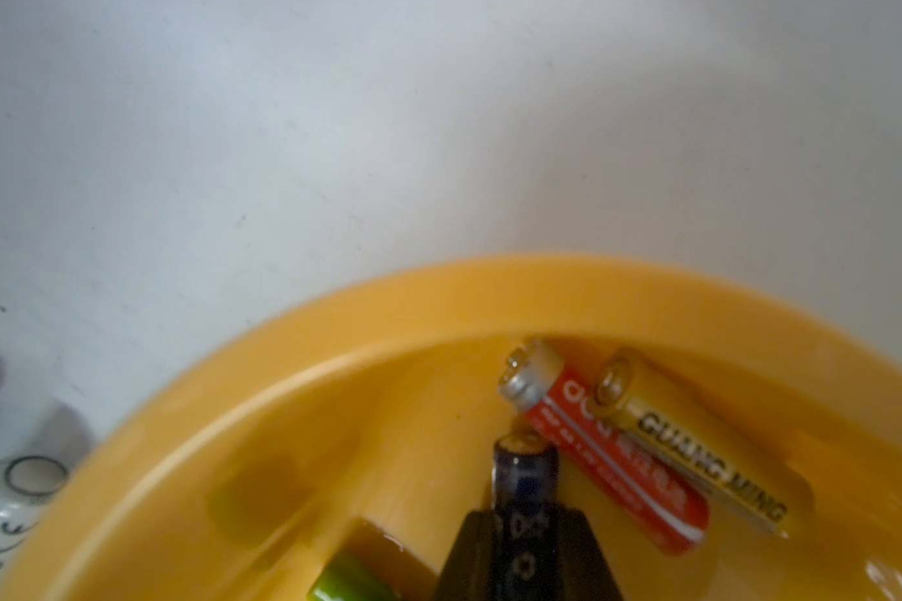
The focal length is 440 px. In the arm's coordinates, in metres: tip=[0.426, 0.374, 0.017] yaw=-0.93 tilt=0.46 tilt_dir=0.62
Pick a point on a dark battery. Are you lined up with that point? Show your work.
Dark battery: at (525, 464)
Where the gripper would land: (518, 534)
Gap right in the picture ~ 0.001 m
Gap up in the picture ~ 0.019 m
Picture right, in the arm's axes = (cos(yaw), sin(yaw)) = (cos(-0.93), sin(-0.93)) = (0.598, -0.802)
Picture up, in the arm's axes = (-sin(yaw), cos(yaw)) = (0.802, 0.598)
Move = gap right * picture right + gap up * picture up = 0.001 * (0.598, -0.802) + 0.019 * (0.802, 0.598) = (0.016, 0.011) m
New position = tip + move = (0.426, 0.374) + (0.016, 0.011) = (0.442, 0.385) m
Distance to move = sqrt(0.016**2 + 0.011**2) = 0.019 m
Lined up (within 0.02 m)? 0.019 < 0.02, so yes
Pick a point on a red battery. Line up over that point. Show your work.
Red battery: at (609, 464)
Where the gripper would land: (518, 534)
Gap right in the picture ~ 0.017 m
Gap up in the picture ~ 0.019 m
Picture right, in the arm's axes = (cos(yaw), sin(yaw)) = (cos(-0.93), sin(-0.93)) = (0.598, -0.802)
Picture up, in the arm's axes = (-sin(yaw), cos(yaw)) = (0.802, 0.598)
Move = gap right * picture right + gap up * picture up = 0.017 * (0.598, -0.802) + 0.019 * (0.802, 0.598) = (0.025, -0.002) m
New position = tip + move = (0.426, 0.374) + (0.025, -0.002) = (0.451, 0.372) m
Distance to move = sqrt(0.025**2 + (-0.002)**2) = 0.025 m
Lined up before moving (within 0.02 m)? 0.025 >= 0.02, so no
